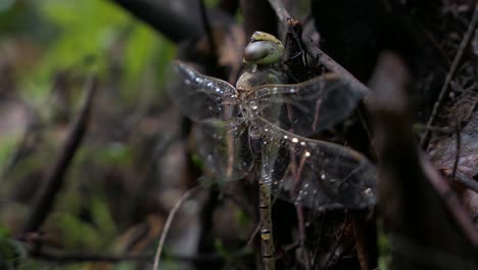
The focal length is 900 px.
(1) Tell me by how much the point at (x=96, y=231) is farther from the camera than the point at (x=331, y=109). (in millimetres)
Solution: 208 millimeters
(2) Tell me by how much the dark branch at (x=60, y=164) is farther from the camera than the point at (x=396, y=122). (in millimetres)
Solution: 212 millimeters
(3) Between the dry stick at (x=113, y=259) and the point at (x=118, y=191), which is nearer the lens?
Solution: the dry stick at (x=113, y=259)
